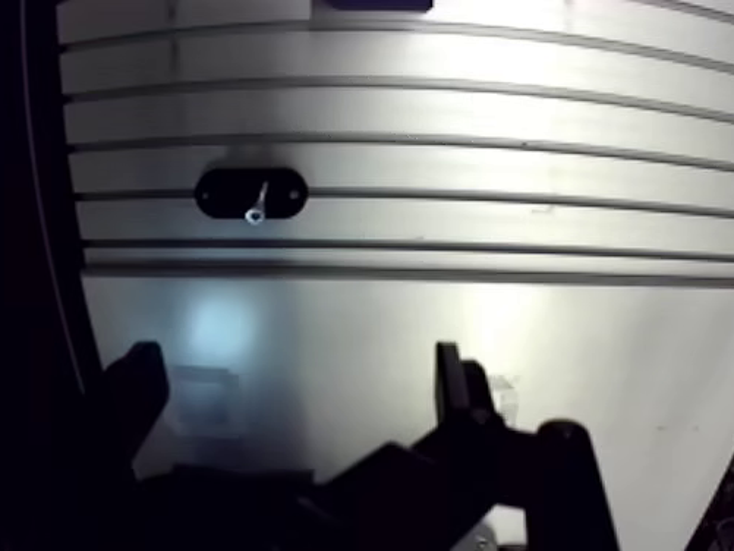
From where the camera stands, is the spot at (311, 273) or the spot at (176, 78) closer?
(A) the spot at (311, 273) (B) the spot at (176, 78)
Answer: (B)
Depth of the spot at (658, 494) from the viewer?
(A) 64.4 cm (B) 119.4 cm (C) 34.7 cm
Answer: (A)
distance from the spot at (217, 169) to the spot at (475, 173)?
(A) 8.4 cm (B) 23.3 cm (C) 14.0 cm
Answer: (B)
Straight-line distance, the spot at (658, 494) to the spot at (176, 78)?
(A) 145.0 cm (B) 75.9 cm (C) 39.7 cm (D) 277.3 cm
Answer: (B)
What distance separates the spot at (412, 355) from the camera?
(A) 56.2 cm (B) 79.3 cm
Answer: (A)
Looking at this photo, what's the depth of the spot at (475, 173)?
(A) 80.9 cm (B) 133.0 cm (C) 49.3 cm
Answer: (C)
